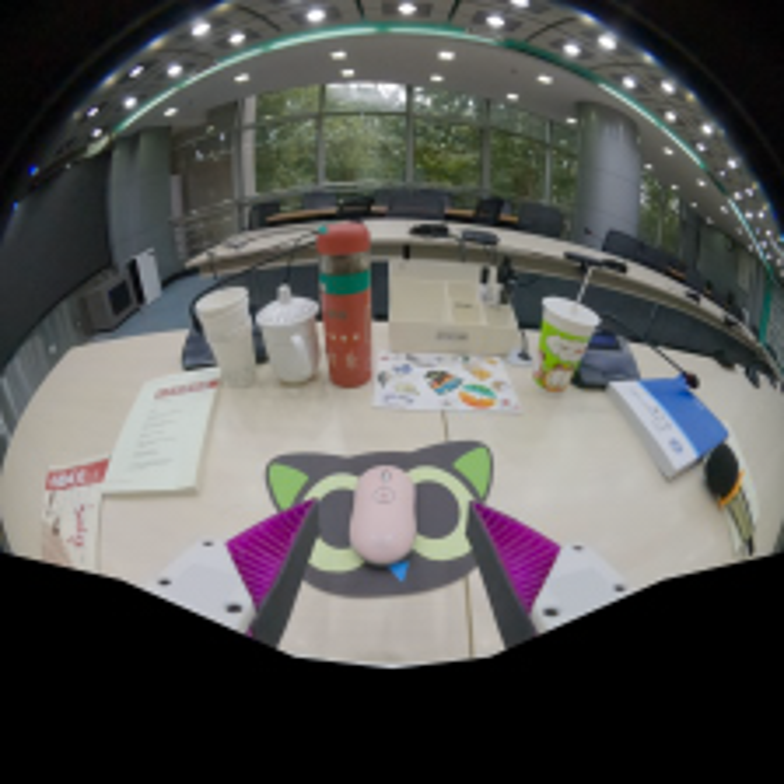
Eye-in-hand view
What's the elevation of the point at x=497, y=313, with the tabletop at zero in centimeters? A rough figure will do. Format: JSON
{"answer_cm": 6}
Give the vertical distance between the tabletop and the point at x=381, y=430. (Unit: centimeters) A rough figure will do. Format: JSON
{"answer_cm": 0}
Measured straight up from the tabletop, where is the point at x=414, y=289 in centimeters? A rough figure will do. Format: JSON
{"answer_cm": 8}
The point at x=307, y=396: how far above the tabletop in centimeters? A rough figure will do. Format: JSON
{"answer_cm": 0}
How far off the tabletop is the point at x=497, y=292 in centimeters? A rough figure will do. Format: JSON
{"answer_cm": 9}
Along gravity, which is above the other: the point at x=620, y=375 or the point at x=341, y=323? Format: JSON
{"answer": "point at x=341, y=323"}
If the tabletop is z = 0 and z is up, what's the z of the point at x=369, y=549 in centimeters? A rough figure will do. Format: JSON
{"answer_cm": 3}
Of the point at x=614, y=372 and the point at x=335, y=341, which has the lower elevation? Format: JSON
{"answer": "point at x=614, y=372"}
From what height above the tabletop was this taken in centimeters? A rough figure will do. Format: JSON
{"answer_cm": 27}
